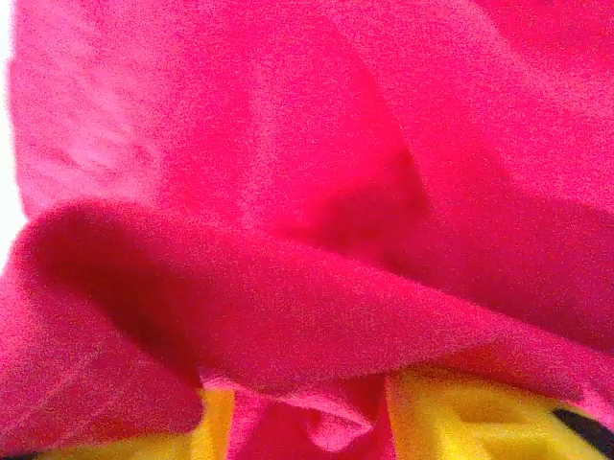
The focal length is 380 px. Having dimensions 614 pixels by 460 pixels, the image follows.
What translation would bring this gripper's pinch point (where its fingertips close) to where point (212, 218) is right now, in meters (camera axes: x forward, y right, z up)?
(0.096, -0.046, 0.041)

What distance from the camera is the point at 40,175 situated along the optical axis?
298 mm

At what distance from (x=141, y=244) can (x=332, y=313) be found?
3.6 centimetres

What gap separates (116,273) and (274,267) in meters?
0.03

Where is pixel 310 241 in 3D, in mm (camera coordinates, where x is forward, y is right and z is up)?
(130, 3, -4)

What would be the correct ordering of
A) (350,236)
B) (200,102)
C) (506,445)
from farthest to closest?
(200,102) > (350,236) > (506,445)

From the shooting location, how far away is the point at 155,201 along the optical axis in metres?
0.22

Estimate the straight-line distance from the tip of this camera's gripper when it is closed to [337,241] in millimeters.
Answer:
48

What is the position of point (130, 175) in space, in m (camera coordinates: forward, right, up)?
(0.248, -0.113, 0.037)

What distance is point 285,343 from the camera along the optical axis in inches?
2.85

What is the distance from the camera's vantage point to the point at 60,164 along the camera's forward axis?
0.29 metres

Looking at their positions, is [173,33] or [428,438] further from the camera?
[173,33]

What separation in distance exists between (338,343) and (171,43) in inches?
7.27

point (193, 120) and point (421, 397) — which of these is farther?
point (193, 120)

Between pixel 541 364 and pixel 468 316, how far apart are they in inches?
0.64

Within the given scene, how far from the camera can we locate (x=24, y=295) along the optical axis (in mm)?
57

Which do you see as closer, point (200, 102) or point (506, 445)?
point (506, 445)

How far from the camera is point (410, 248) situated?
117 mm

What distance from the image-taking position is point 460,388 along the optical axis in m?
0.07

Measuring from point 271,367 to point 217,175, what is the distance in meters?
0.13

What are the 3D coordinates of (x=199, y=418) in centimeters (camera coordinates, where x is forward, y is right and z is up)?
(6.7, -1.8, -3.3)

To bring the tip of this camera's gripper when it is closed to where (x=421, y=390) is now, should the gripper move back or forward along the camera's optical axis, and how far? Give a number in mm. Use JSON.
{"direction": "back", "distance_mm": 22}

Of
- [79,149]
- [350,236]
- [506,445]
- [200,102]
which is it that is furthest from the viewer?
[79,149]

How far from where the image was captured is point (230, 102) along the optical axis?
17.2 cm

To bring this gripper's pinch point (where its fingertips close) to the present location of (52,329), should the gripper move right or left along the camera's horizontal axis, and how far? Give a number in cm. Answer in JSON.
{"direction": "left", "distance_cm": 4.0}

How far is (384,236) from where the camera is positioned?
0.398 feet
